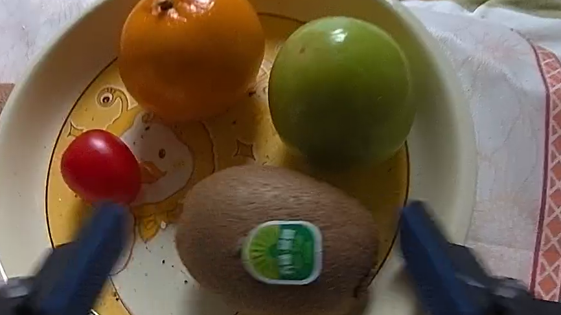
Question: How far away from the viewer does the green apple at <342, 103> sit?
Answer: 0.118 m.

Question: Check whether the green apple at <342, 103> measures more than 0.02 m from side to side. True or false?
Answer: True.

Question: Where along the depth axis is the brown fuzzy kiwi at <234, 200>, counting from the camera?
Answer: 0.115 m.

Question: What distance separates the red tomato from the camera?
Answer: 0.144 m.

